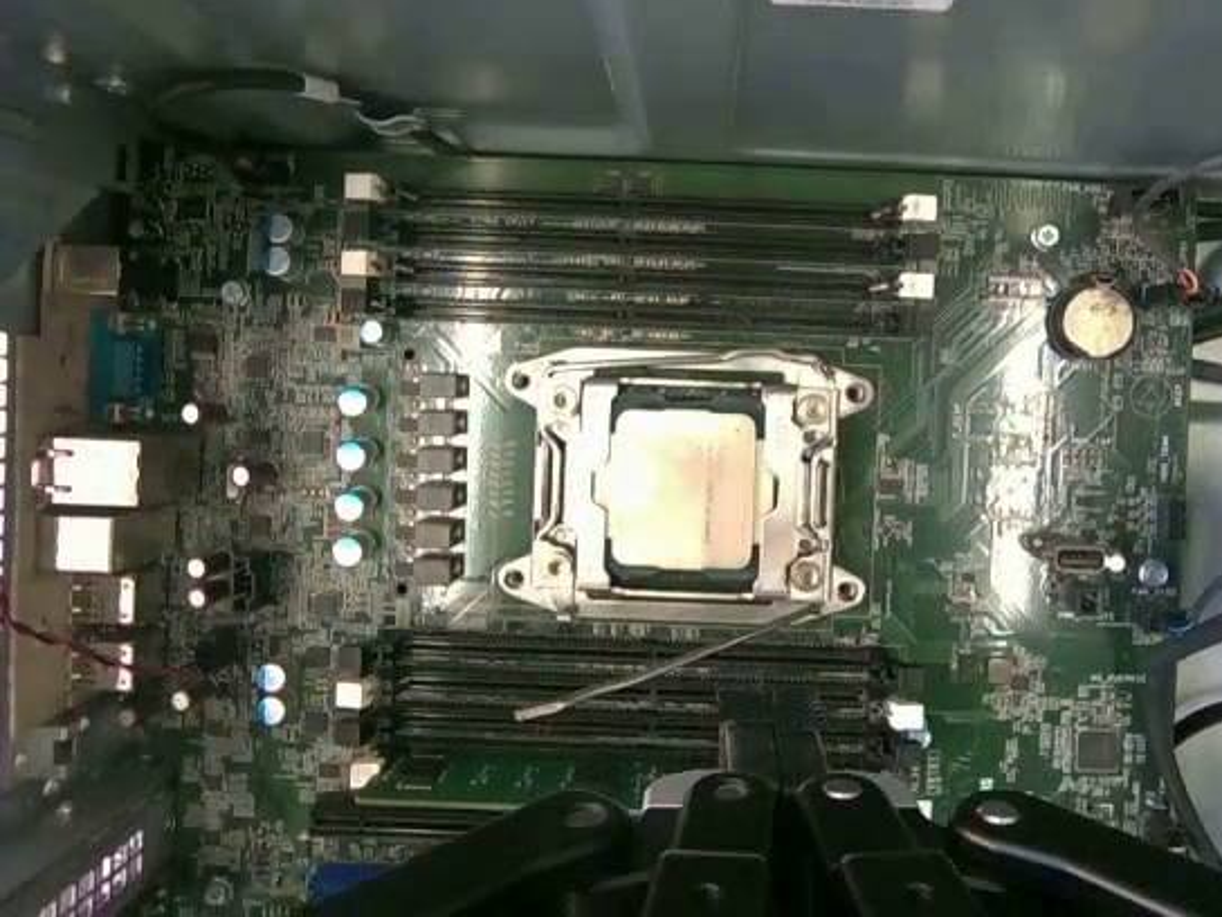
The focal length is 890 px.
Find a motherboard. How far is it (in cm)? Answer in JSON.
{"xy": [506, 432], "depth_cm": 25.4}
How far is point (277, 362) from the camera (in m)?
0.254
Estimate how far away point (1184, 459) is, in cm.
25.7
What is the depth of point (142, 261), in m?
0.238
